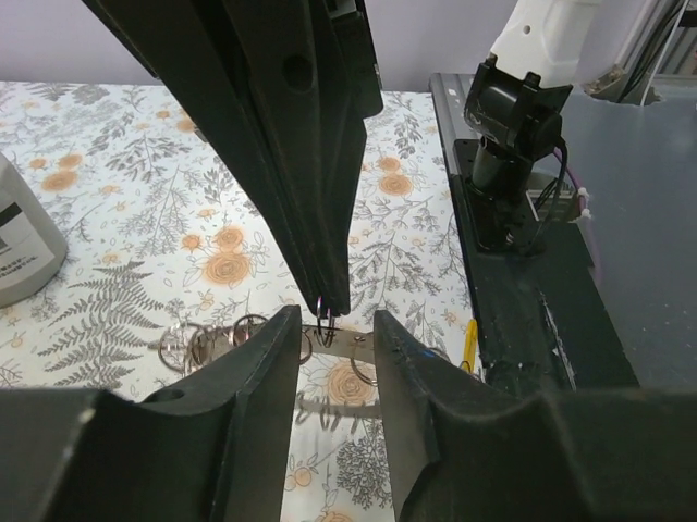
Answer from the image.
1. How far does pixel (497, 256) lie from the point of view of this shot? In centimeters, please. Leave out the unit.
43.4
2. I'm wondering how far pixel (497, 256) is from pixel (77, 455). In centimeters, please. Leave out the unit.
44.2
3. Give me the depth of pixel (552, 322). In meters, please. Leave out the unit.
0.381
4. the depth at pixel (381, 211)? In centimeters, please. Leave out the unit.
47.8
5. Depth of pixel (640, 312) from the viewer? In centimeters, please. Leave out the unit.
38.9
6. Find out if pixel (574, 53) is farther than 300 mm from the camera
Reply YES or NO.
YES.
